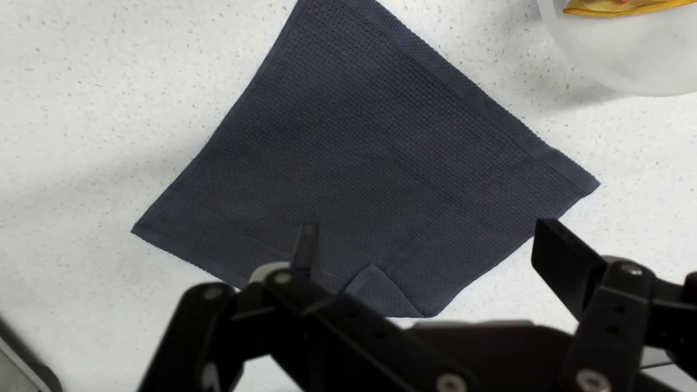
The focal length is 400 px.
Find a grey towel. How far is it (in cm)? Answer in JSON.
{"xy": [364, 145], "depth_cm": 39.7}
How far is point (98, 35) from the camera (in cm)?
35.2
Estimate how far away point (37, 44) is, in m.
0.355
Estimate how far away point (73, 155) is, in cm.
40.5
